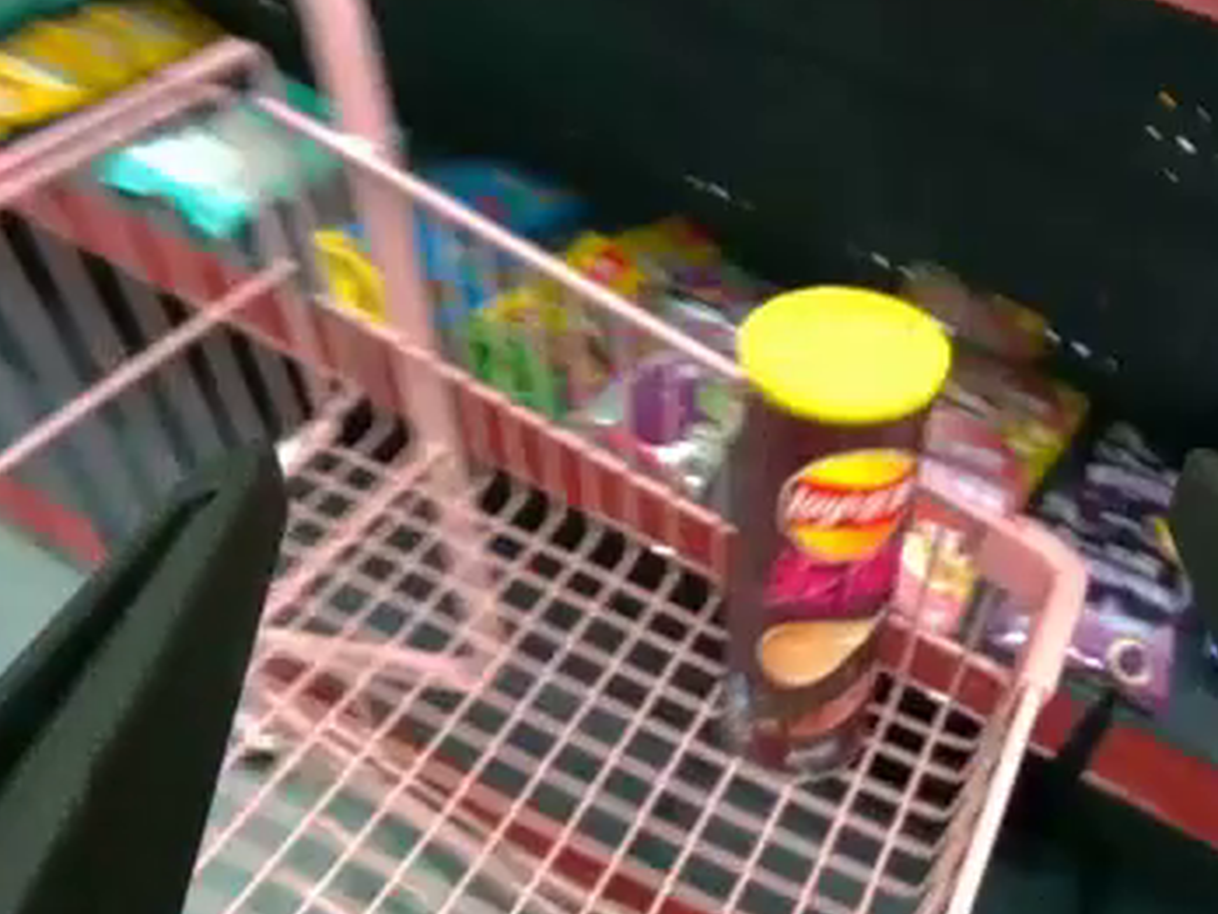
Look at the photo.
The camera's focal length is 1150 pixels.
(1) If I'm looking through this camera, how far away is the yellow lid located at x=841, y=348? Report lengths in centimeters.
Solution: 38.3
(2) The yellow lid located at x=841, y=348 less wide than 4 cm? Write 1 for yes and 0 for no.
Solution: 0
